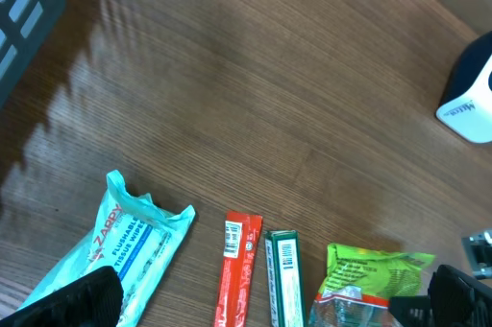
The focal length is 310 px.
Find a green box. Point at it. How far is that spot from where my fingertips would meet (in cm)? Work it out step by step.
Where the fingertips would meet: at (274, 283), depth ≈ 9.5 cm
Green box: at (288, 315), depth ≈ 27.3 cm
Ahead = object depth - fingertip depth = 27.3 - 9.5 = 17.8 cm
Right of the fingertips ≈ 1.1 cm
Down from the fingertips ≈ 9.2 cm
Distance = √(ahead² + right² + down²) = √(17.8² + 1.1² + 9.2²) = 20.1 cm
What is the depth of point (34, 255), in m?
0.246
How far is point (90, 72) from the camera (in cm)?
27.3
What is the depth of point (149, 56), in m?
0.291
